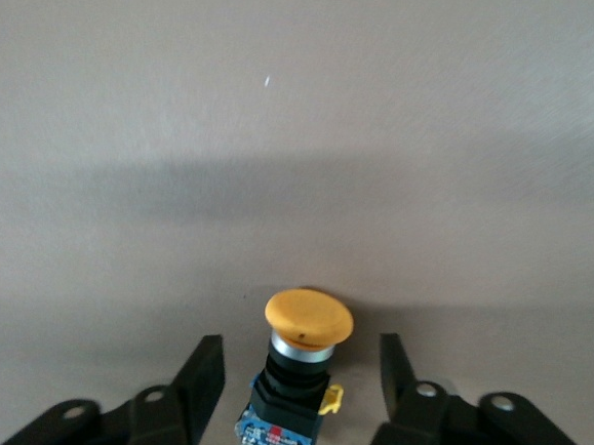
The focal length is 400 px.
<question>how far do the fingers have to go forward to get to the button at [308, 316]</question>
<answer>~0.006 m</answer>
